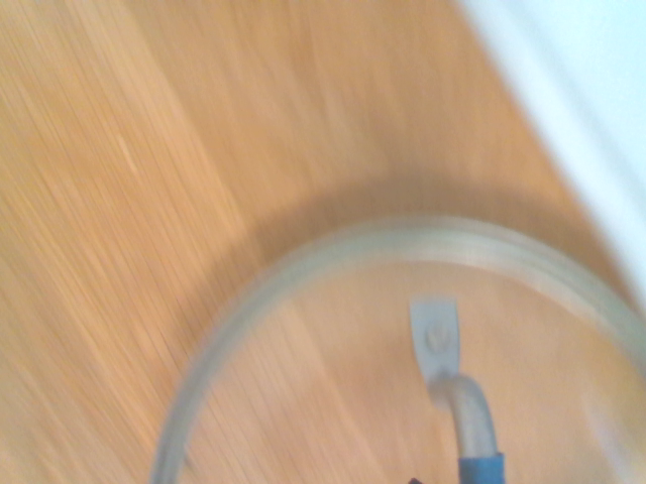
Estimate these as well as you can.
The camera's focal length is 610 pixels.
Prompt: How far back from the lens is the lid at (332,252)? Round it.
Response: 8 in.

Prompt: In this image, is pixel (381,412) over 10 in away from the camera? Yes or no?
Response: No.

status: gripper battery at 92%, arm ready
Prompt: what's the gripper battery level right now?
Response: the gripper battery is at 92%.

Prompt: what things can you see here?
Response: a glass lid, a wooden surface, something white in the corner

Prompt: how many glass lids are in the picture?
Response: there's one glass lid.

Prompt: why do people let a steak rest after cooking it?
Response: resting lets the juices settle back into the meat so less runs out when you cut it.

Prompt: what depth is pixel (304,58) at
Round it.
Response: 9 in.

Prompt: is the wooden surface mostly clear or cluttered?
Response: mostly clear

